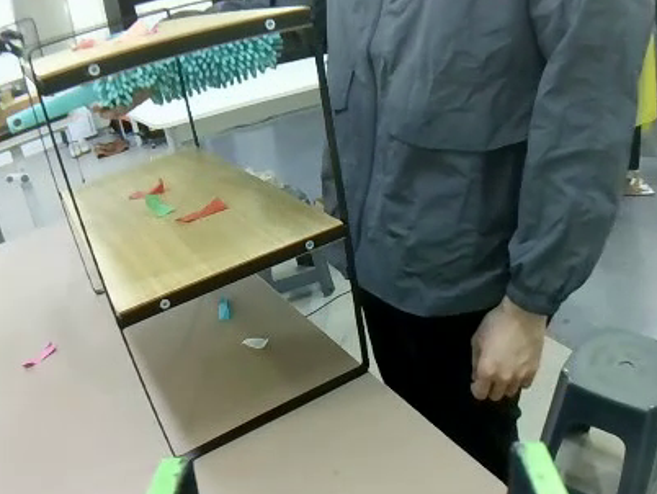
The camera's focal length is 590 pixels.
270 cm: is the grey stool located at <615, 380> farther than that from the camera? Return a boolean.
False

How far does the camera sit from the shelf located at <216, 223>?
54.0 cm.

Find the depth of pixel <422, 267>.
68.5 cm.

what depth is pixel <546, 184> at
52.8 cm.

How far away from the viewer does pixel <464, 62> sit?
55.2 cm.

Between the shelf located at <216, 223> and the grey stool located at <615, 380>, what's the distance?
91.2 cm.

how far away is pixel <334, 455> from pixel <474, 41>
40.7 cm.

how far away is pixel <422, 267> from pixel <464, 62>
24.7 cm.

